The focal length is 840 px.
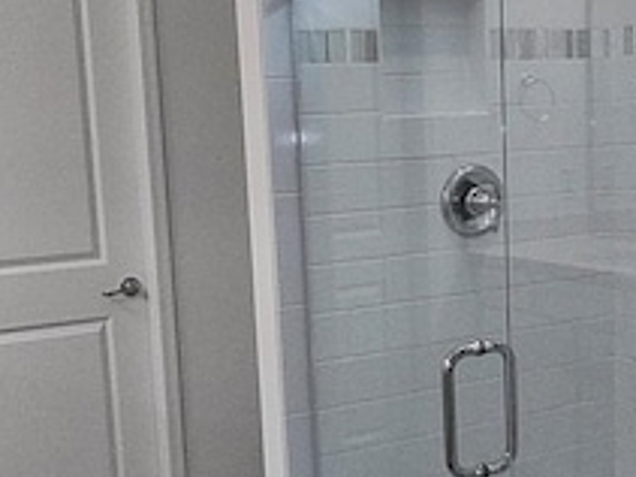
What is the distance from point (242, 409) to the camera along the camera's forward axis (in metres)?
2.73

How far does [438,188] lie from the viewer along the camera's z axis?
1.88 m

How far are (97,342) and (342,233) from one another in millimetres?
1110

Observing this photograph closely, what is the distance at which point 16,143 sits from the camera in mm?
2422

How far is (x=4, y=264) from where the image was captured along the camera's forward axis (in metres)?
2.45

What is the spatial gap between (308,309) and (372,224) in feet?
0.79

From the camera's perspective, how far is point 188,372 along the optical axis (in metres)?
2.64

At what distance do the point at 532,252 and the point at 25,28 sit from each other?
60.8 inches

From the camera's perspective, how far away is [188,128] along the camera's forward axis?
2.57 meters

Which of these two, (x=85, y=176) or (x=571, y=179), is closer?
(x=571, y=179)

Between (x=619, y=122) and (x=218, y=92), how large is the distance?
1191 millimetres

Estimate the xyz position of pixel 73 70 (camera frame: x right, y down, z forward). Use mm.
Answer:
(-728, -494, 2463)

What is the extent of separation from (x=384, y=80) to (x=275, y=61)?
26 cm

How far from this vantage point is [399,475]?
6.19 ft

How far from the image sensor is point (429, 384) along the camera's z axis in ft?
6.20

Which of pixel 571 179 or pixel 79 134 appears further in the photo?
pixel 79 134

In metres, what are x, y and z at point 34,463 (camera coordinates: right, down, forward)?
(-0.87, 0.69, 2.53)

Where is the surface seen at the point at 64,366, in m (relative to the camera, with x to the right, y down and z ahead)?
(-0.78, 0.40, 2.55)

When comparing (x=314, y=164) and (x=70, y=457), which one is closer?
(x=314, y=164)

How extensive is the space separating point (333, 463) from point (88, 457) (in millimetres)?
1089

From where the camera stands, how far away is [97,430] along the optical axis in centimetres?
261
